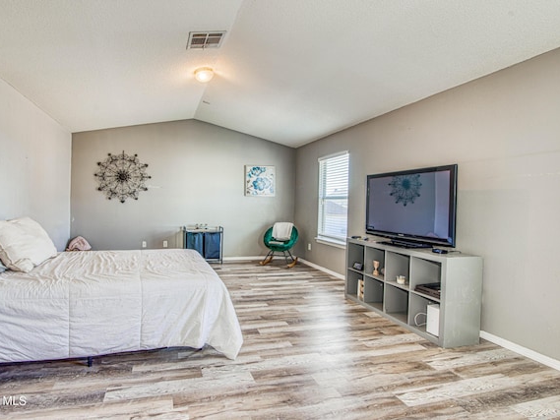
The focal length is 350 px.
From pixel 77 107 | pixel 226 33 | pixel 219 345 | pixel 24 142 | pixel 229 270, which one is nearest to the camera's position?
pixel 219 345

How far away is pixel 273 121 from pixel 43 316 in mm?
4251

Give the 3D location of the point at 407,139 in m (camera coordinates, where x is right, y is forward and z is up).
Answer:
(1.44, 3.94, 0.80)

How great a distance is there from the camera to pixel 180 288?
2.42 meters

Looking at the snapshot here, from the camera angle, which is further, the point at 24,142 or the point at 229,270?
the point at 229,270

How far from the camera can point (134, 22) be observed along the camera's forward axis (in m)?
2.67

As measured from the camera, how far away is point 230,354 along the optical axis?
248cm

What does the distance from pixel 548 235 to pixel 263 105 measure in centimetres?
364

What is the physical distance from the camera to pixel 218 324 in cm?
251

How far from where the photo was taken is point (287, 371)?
7.77 ft

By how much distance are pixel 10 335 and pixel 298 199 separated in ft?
17.7

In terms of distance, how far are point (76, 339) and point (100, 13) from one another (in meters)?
2.25

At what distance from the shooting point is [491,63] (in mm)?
2817

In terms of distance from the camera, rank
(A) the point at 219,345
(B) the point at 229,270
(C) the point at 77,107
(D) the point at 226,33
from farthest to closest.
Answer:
(B) the point at 229,270, (C) the point at 77,107, (D) the point at 226,33, (A) the point at 219,345

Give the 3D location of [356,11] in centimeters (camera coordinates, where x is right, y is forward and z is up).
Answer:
(55, 250, 142)

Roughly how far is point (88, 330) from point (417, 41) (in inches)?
124

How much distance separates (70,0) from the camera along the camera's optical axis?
2244 mm

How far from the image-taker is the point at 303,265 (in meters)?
6.48

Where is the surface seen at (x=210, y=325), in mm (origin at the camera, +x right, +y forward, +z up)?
(-503, 2482, -826)

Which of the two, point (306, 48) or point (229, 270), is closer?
point (306, 48)

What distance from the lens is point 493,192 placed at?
296 cm

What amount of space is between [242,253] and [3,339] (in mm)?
4840
